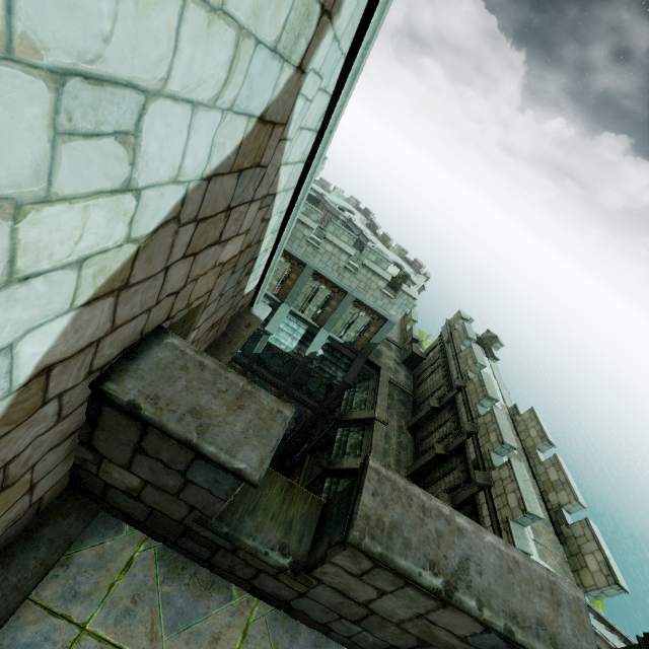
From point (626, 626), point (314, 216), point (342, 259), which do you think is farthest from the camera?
point (626, 626)

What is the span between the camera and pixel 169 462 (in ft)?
7.78

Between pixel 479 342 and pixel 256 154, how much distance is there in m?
26.3

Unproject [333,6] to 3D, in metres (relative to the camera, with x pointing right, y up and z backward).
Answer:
(0.05, 2.00, -2.04)

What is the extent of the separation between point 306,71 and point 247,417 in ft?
8.26

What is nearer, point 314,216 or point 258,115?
point 258,115

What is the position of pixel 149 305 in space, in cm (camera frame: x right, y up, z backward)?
(-119, 13, -220)

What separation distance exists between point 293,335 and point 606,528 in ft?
323

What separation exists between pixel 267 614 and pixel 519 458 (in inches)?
662

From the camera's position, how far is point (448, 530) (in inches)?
105

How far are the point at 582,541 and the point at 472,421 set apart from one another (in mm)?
5625

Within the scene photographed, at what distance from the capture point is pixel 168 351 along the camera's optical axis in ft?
8.14

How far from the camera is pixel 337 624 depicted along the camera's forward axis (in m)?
2.99

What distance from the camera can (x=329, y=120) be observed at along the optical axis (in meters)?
3.23

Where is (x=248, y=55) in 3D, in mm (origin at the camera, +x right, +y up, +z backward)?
(-359, 1281, -1544)

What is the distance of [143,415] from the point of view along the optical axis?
2.13m

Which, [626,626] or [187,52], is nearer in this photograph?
[187,52]

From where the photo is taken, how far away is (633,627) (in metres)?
53.1

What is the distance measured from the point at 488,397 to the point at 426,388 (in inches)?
265

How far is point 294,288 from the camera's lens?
71.1 feet

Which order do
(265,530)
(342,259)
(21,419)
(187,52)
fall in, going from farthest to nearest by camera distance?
(342,259) > (265,530) > (21,419) > (187,52)

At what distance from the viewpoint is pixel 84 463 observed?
266 cm
